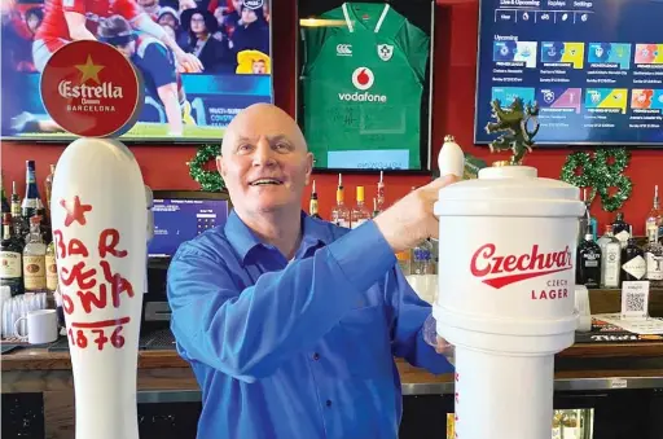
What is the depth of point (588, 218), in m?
2.453
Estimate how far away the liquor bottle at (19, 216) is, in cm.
236.1
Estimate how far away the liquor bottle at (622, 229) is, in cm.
252.0
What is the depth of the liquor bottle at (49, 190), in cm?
246.1
